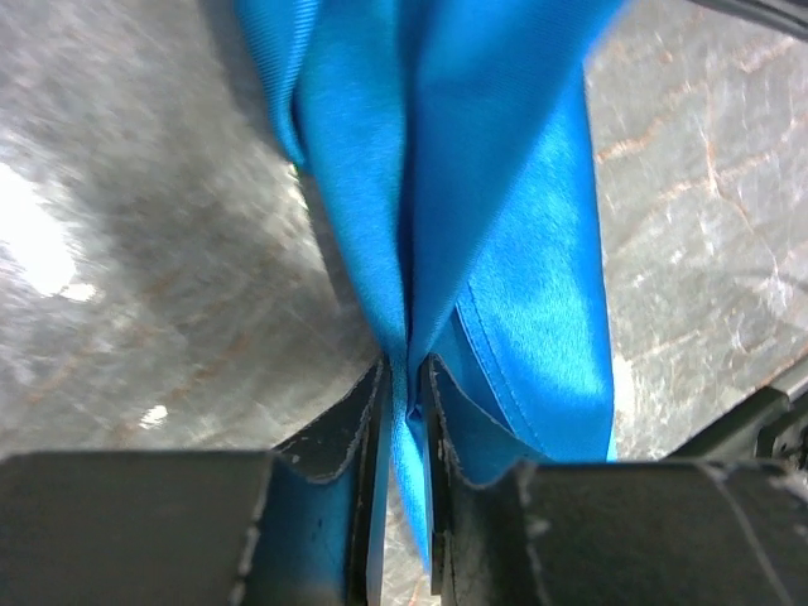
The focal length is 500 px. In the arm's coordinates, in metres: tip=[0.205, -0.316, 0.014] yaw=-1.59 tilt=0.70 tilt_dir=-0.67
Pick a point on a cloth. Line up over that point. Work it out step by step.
Cloth: pixel (433, 114)
Where the gripper would land: (405, 367)
Offset right in the picture ~ 0.003 m
Offset up in the picture ~ 0.071 m
Picture right, in the arm's axes = (cos(yaw), sin(yaw)) = (cos(-1.59), sin(-1.59)) = (-0.019, -1.000)
Picture up, in the arm's axes = (-sin(yaw), cos(yaw)) = (1.000, -0.019)
Move = offset right * picture right + offset up * picture up = 0.003 * (-0.019, -1.000) + 0.071 * (1.000, -0.019) = (0.071, -0.004) m
New position = tip + move = (0.205, -0.316) + (0.071, -0.004) = (0.276, -0.320) m
Length of the move = sqrt(0.071**2 + (-0.004)**2) = 0.071 m
Lined up already (within 0.02 m)? 0.071 >= 0.02, so no
